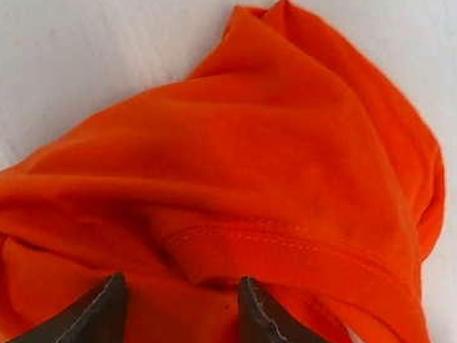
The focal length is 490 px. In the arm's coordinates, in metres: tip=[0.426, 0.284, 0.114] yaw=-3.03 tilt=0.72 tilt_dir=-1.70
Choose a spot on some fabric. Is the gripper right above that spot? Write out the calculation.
Fabric: at (282, 168)
Going straight down, the gripper lands at: (175, 276)
Error right in the image ~ 0.040 m
Error up in the image ~ 0.035 m
Image right, in the arm's axes = (cos(yaw), sin(yaw)) = (cos(-3.03), sin(-3.03)) = (-0.994, -0.111)
Image up, in the arm's axes = (-sin(yaw), cos(yaw)) = (0.111, -0.994)
Move = error right * image right + error up * image up = 0.040 * (-0.994, -0.111) + 0.035 * (0.111, -0.994) = (-0.036, -0.039) m
Goal = tip + move = (0.426, 0.284) + (-0.036, -0.039) = (0.390, 0.245) m
Length of the move = sqrt((-0.036)**2 + (-0.039)**2) = 0.053 m
Lined up (within 0.02 m)? 0.053 >= 0.02, so no
